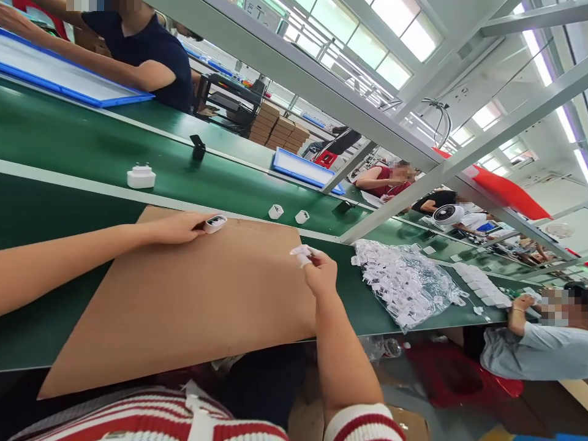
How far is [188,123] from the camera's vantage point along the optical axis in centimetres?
101.9

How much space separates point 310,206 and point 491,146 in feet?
2.257

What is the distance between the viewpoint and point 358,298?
0.550 meters

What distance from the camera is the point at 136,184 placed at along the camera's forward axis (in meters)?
0.504

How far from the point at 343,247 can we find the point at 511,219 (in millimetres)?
810

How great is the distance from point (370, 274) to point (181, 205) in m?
0.595

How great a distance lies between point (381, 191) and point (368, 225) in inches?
40.53

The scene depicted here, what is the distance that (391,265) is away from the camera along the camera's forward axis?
0.677 metres

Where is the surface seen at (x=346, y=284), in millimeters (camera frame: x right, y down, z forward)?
(168, 267, 581)

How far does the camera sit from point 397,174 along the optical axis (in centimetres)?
143.5

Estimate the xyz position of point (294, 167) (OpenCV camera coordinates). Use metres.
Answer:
(0.011, -0.374, 1.045)

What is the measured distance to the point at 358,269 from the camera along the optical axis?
2.025 feet

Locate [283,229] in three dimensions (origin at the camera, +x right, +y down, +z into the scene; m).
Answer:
(-0.029, 0.037, 0.624)

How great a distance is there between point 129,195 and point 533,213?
115.1 centimetres

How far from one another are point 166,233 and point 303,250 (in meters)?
0.248

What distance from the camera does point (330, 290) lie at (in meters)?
0.357

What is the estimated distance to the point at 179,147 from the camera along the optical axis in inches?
30.37

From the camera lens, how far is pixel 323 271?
376mm
